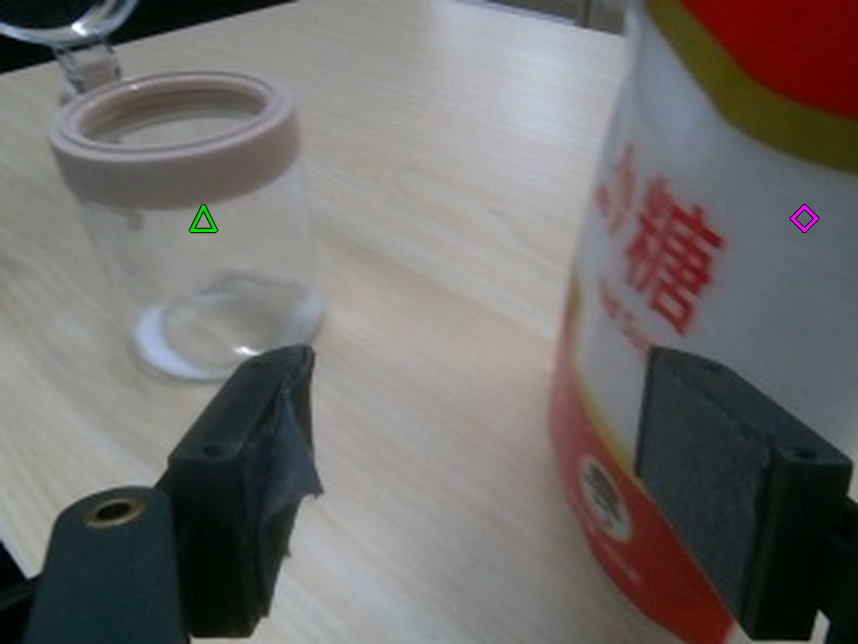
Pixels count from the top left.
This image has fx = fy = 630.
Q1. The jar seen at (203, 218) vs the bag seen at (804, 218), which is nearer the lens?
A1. bag

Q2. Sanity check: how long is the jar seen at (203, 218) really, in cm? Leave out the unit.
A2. 11.5

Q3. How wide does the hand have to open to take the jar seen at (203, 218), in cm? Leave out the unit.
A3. 7.1

